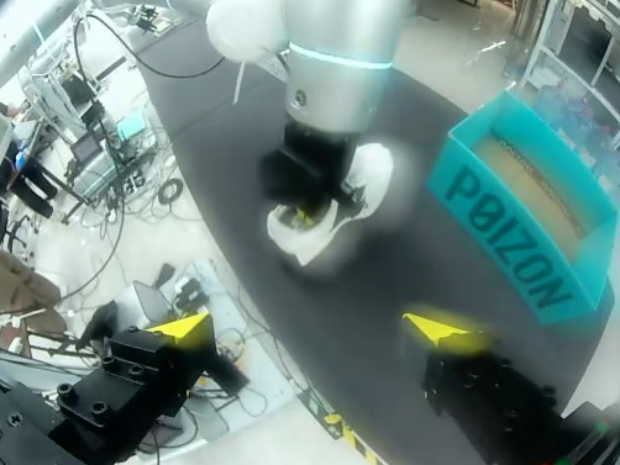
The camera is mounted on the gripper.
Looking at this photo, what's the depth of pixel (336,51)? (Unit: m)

Pixel (336,51) lies at roughly 0.167 m from the camera.

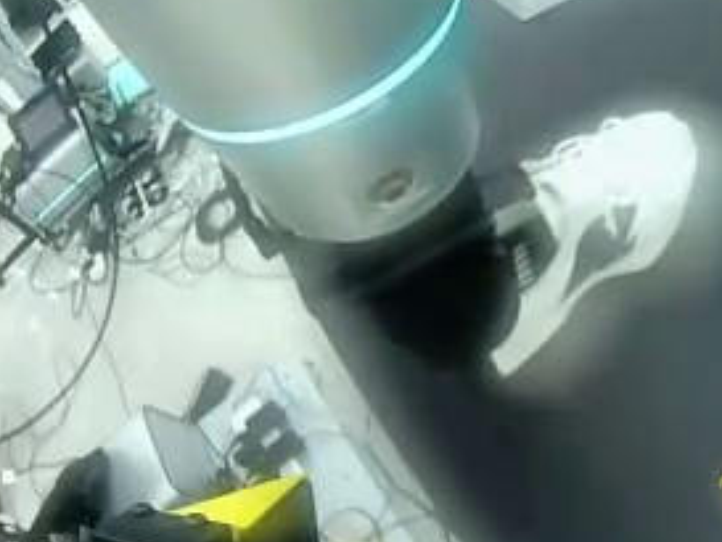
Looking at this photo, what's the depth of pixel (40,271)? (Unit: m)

Pixel (40,271) lies at roughly 2.033 m from the camera.

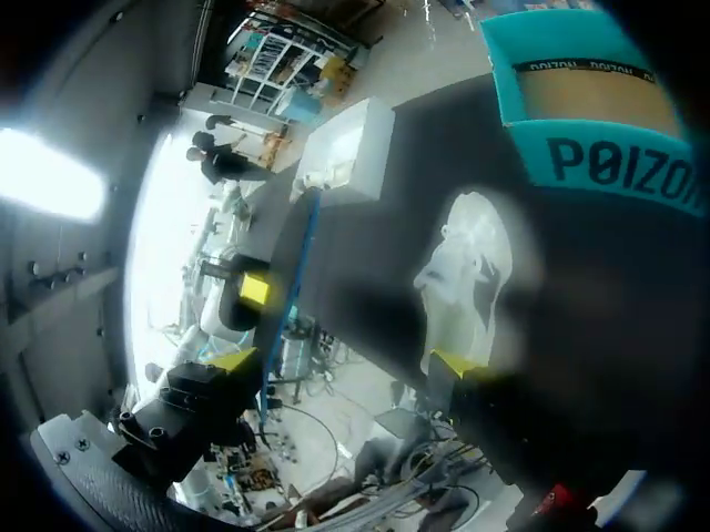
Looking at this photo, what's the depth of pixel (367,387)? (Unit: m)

Pixel (367,387) lies at roughly 1.516 m from the camera.

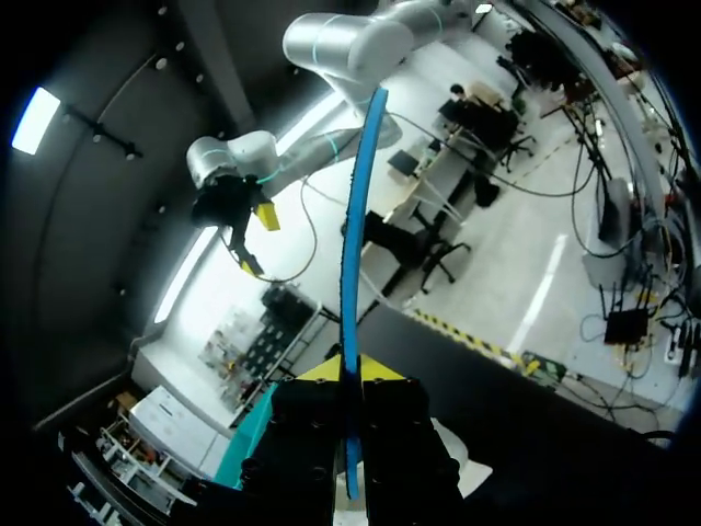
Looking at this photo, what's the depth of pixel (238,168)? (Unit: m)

Pixel (238,168) lies at roughly 0.420 m from the camera.

